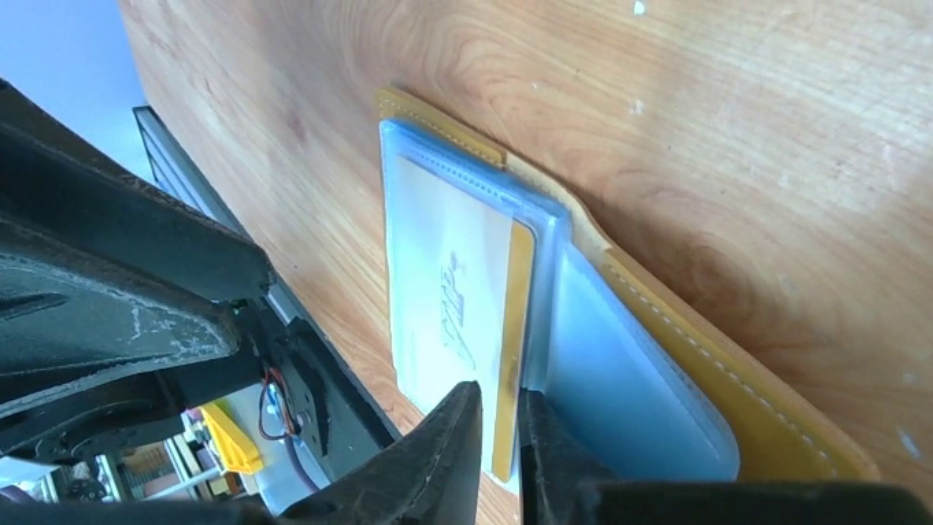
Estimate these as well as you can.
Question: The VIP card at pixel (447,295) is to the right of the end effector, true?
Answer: no

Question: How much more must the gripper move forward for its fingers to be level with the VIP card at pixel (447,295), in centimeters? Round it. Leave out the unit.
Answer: 3

